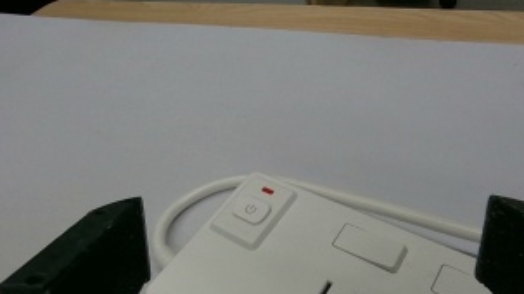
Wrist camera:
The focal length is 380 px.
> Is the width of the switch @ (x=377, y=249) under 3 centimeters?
Yep.
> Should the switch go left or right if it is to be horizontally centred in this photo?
Left.
